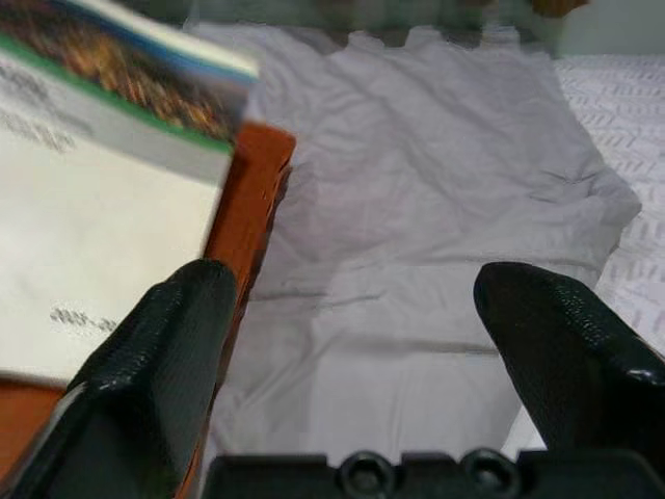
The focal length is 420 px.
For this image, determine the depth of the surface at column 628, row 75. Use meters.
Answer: 0.821
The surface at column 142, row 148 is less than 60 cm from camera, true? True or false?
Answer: true
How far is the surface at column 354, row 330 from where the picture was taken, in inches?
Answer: 12.9
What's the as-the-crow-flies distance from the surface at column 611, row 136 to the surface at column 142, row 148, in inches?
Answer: 27.5
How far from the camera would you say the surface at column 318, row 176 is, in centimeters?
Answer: 55.3
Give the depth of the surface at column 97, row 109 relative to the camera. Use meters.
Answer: 0.255
